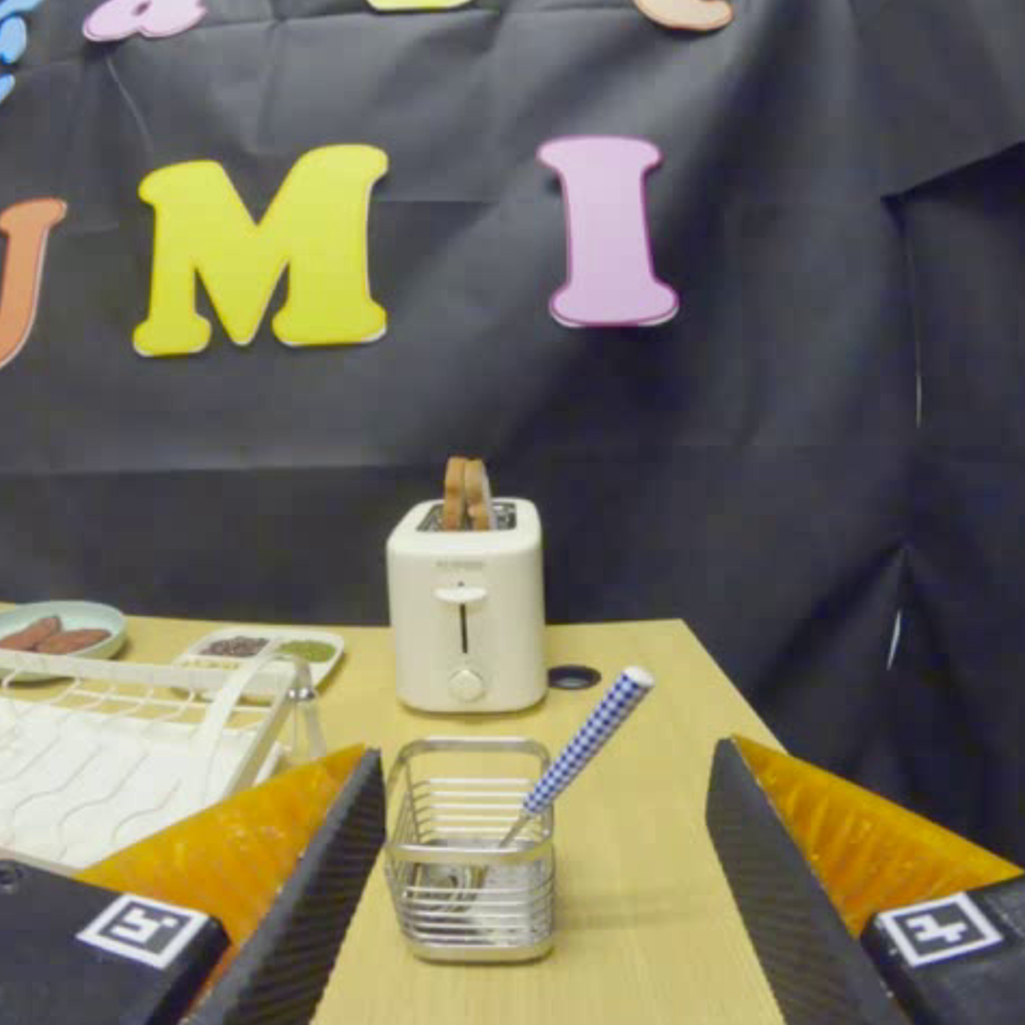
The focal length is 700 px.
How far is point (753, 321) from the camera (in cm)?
88.1
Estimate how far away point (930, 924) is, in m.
0.061
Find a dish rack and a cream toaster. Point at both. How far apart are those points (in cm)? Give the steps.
Dish rack: pixel (9, 790), depth ≈ 29.5 cm
Cream toaster: pixel (461, 567), depth ≈ 51.3 cm
Gap across the image ≈ 32.1 cm
Depth gap = 51.3 - 29.5 = 21.8 cm
Total distance = √(gap across the image² + depth gap²) = √(32.1² + 21.8²) = 38.8 cm
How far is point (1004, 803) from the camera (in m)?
0.611
